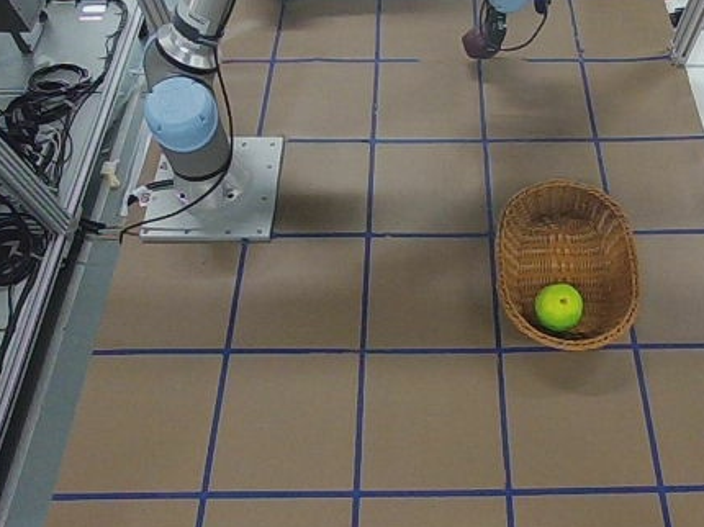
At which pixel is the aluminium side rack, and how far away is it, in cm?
(20, 92), 226.6 cm
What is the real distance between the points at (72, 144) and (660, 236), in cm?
200.0
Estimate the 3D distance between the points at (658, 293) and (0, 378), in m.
1.766
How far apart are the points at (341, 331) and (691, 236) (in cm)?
69.5
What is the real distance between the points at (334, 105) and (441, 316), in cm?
56.9
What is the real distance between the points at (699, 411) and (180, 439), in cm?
85.7
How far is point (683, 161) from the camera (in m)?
1.264
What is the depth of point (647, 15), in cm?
149.5
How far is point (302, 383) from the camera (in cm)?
103.3
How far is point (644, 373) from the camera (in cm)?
103.6
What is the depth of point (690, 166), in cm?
125.9
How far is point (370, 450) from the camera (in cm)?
97.9
